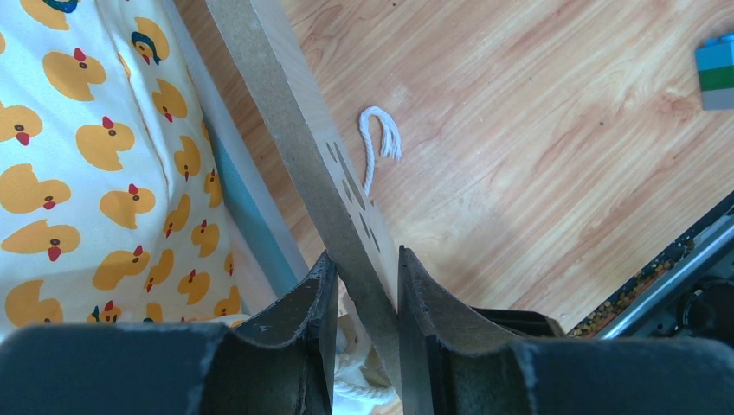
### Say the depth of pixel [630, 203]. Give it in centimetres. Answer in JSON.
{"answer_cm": 36.2}

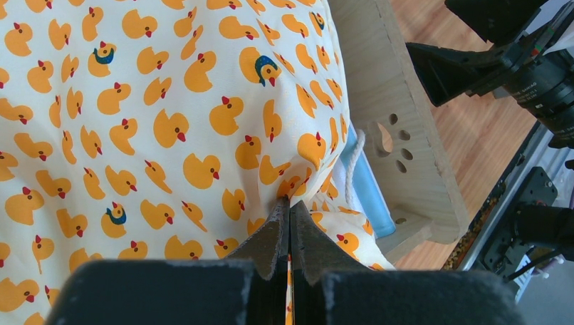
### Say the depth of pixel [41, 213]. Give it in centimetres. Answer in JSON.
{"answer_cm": 15.5}

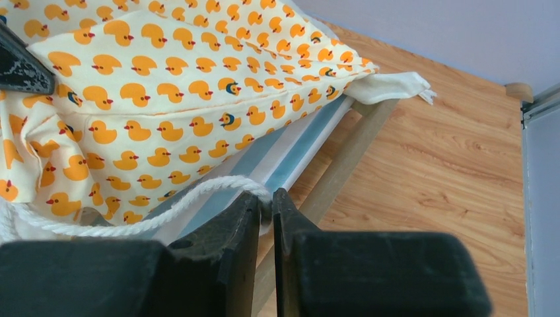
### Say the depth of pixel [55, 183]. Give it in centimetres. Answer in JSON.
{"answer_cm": 16.5}

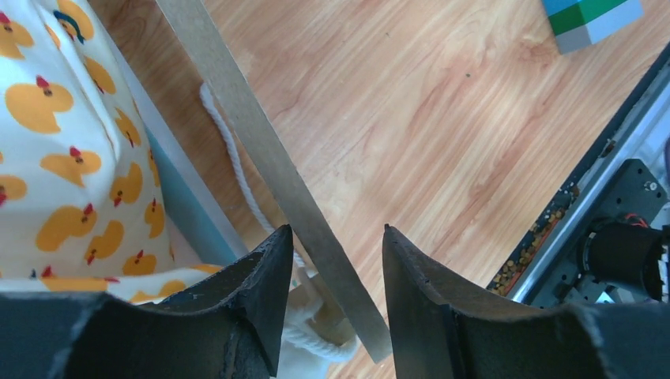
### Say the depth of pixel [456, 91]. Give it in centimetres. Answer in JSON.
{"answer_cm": 30.1}

